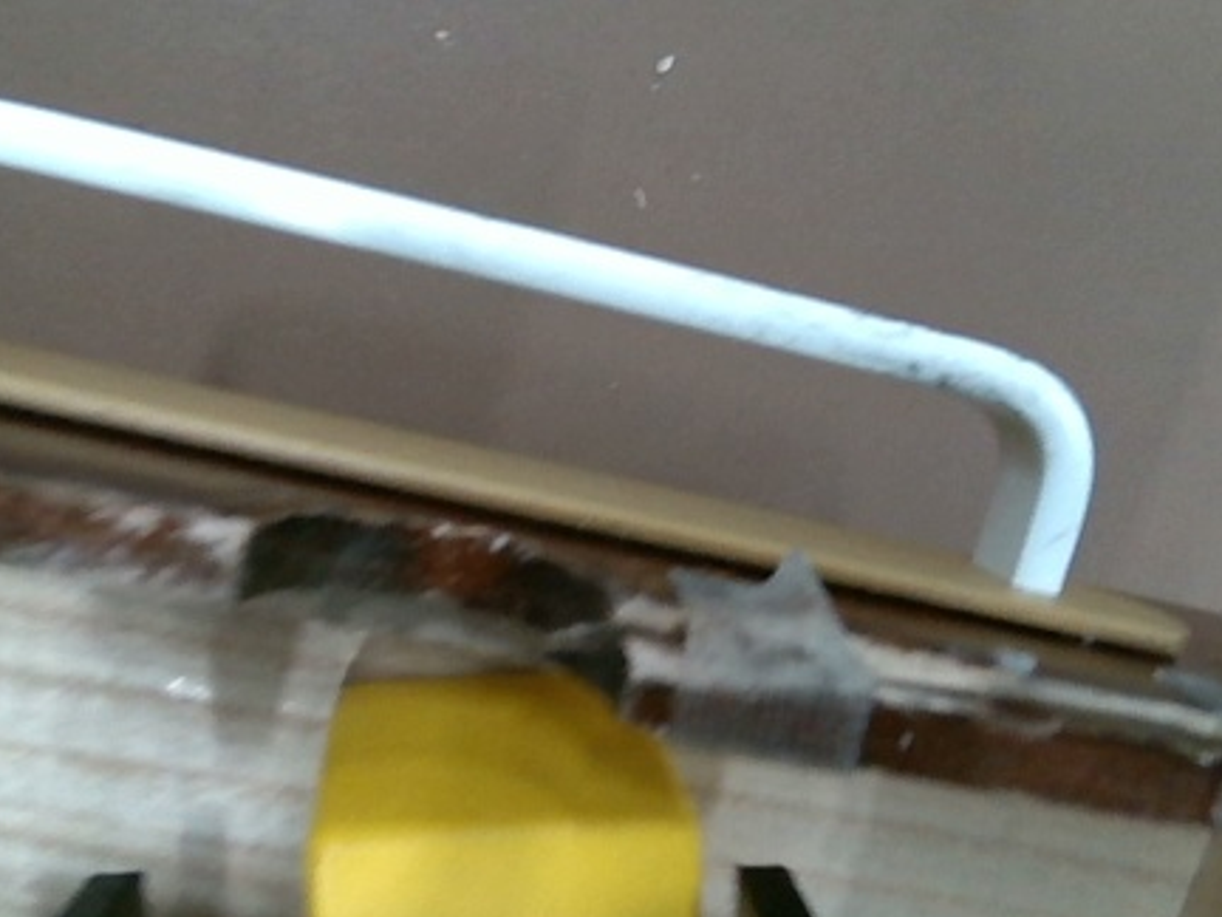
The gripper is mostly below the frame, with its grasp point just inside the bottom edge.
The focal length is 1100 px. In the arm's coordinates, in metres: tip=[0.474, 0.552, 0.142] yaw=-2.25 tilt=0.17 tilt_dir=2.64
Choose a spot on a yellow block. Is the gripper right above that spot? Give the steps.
Yellow block: at (496, 907)
Going straight down, the gripper lands at: (443, 898)
Error right in the picture: about 0.007 m
Error up in the picture: about 0.020 m
Picture right, in the arm's axes = (cos(yaw), sin(yaw)) = (cos(-2.25), sin(-2.25)) = (-0.628, -0.778)
Picture up, in the arm's axes = (-sin(yaw), cos(yaw)) = (0.778, -0.628)
Move = error right * picture right + error up * picture up = 0.007 * (-0.628, -0.778) + 0.020 * (0.778, -0.628) = (0.011, -0.018) m
Goal = tip + move = (0.474, 0.552) + (0.011, -0.018) = (0.485, 0.534) m
Length of the move = sqrt(0.011^2 + (-0.018)^2) = 0.021 m
Lined up (within 0.02 m)? 0.021 >= 0.02, so no
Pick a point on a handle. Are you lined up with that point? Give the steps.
Handle: at (451, 241)
Going straight down, the gripper lands at: (443, 898)
Error right in the picture: about 0.004 m
Error up in the picture: about 0.096 m
Picture right, in the arm's axes = (cos(yaw), sin(yaw)) = (cos(-2.25), sin(-2.25)) = (-0.628, -0.778)
Picture up, in the arm's axes = (-sin(yaw), cos(yaw)) = (0.778, -0.628)
Move = error right * picture right + error up * picture up = 0.004 * (-0.628, -0.778) + 0.096 * (0.778, -0.628) = (0.072, -0.063) m
Goal = tip + move = (0.474, 0.552) + (0.072, -0.063) = (0.546, 0.489) m
Length of the move = sqrt(0.072^2 + (-0.063)^2) = 0.096 m
Lined up (within 0.02 m)? 0.096 >= 0.02, so no
